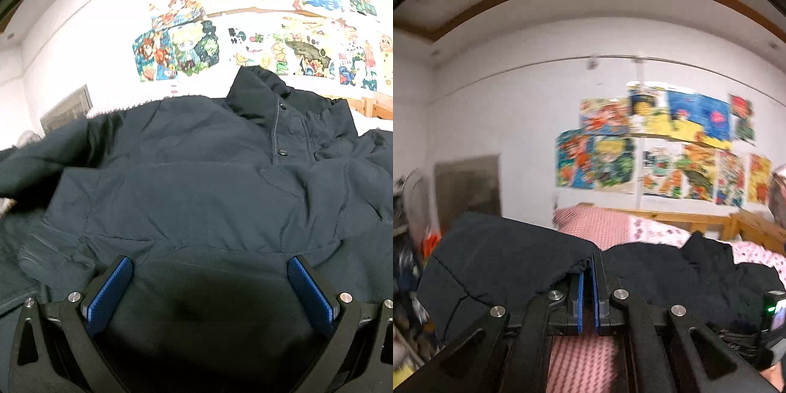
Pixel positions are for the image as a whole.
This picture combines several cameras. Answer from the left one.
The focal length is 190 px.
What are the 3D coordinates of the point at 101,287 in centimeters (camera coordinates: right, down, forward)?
(-4.8, 4.4, 7.6)

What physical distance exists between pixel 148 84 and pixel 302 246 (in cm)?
108.0

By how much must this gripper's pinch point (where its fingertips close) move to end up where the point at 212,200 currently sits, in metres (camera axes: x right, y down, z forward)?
(0.002, -0.038, 0.001)

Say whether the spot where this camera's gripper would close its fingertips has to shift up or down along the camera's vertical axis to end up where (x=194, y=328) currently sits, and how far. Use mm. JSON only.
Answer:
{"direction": "down", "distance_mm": 25}

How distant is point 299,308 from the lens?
75 millimetres

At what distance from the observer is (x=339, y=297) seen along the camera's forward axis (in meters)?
0.056

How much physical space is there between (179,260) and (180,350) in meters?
0.057

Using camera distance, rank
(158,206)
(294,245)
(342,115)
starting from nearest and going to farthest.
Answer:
(294,245)
(158,206)
(342,115)

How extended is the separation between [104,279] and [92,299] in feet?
0.058

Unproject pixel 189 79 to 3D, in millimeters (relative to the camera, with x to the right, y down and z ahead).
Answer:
(-47, -602, 824)

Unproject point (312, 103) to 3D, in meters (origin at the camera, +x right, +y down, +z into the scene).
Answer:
(0.204, -0.171, 0.258)

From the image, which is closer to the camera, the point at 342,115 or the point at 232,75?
the point at 342,115

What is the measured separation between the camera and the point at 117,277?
89 millimetres

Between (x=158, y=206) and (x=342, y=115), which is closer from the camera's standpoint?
(x=158, y=206)

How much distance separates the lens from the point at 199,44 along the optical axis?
691 millimetres

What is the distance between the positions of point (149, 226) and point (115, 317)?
68 mm

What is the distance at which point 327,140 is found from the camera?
22.8 cm

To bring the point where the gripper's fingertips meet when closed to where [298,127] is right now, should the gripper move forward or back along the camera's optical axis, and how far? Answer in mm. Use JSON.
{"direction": "forward", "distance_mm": 109}

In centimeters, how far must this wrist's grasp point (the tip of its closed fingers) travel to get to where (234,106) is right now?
22.7

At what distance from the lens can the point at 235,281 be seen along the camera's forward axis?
0.097 meters

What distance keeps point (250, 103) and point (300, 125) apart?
0.277ft

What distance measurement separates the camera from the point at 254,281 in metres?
0.096

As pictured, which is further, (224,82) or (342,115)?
(224,82)

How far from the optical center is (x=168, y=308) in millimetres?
87

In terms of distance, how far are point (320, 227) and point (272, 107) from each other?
7.93 inches

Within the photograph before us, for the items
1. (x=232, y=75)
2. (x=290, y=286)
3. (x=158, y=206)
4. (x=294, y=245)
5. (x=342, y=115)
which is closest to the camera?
(x=290, y=286)

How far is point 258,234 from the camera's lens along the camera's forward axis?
116 millimetres
